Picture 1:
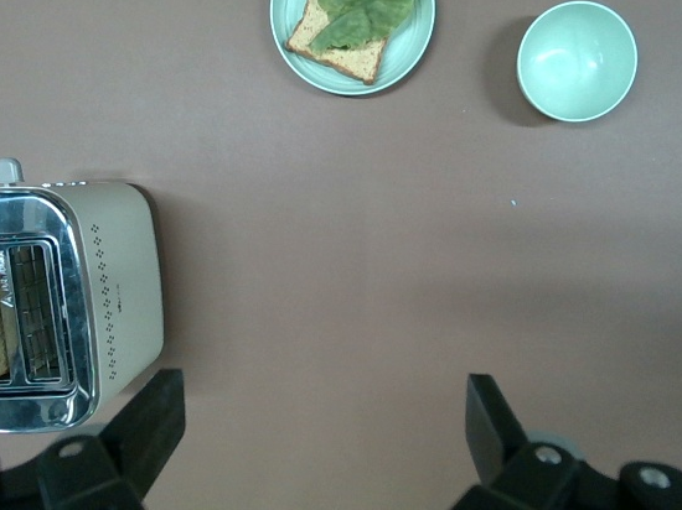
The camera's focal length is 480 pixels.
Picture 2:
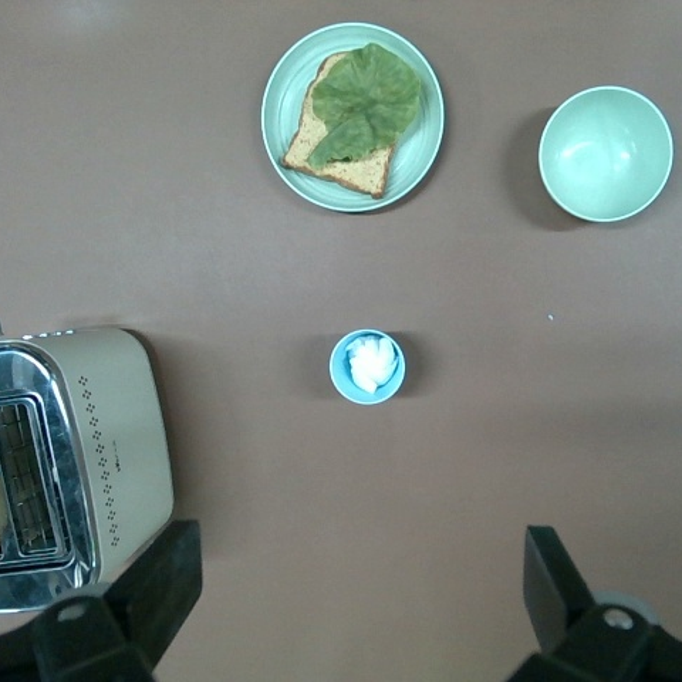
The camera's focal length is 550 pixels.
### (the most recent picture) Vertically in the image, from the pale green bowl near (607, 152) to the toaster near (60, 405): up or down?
Down

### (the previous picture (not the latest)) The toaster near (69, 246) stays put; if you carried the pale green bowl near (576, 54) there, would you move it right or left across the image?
Left

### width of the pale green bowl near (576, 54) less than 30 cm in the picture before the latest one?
Yes

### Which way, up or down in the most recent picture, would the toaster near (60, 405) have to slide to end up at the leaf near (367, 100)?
Up

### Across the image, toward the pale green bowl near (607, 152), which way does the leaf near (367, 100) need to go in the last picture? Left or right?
Right

